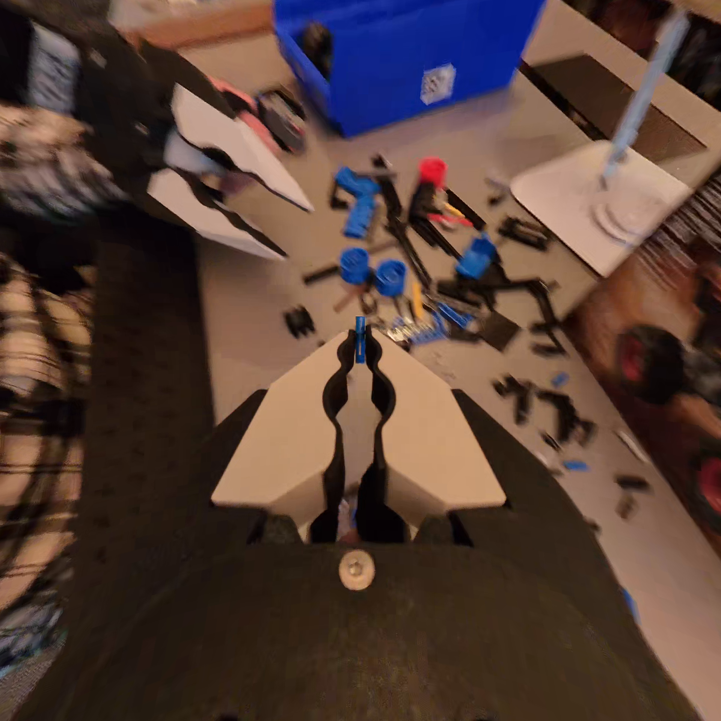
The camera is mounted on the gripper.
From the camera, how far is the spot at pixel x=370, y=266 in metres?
about 0.315 meters
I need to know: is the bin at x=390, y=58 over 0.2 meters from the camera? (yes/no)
yes
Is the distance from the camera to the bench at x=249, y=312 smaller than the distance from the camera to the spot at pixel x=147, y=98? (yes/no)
no
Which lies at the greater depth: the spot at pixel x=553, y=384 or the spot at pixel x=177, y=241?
the spot at pixel x=177, y=241
